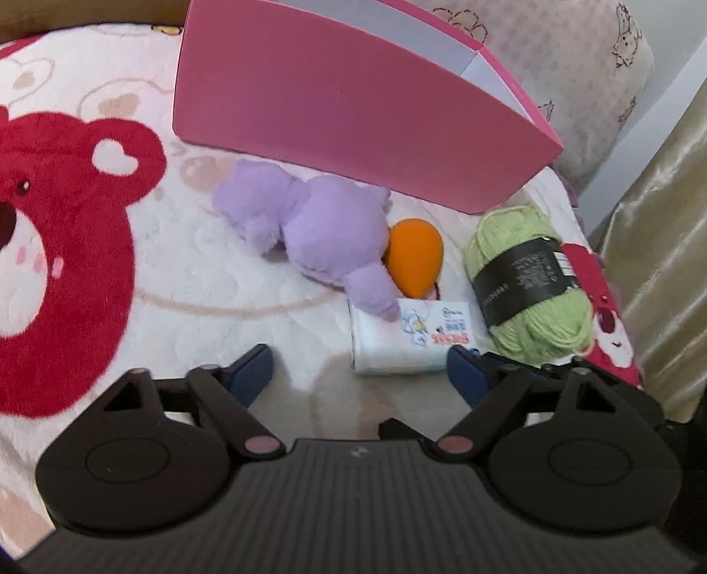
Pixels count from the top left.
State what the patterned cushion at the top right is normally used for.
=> Resting your head or back on
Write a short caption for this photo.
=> A robot gripper faces a few small items lying on a bear-patterned bedspread beside a pink box.
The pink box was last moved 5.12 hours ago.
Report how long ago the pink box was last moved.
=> 5.12 hours ago
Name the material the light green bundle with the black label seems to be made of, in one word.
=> Yarn
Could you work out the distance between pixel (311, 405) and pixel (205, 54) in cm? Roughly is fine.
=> 19 cm
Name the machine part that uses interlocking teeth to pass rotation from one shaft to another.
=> A gear
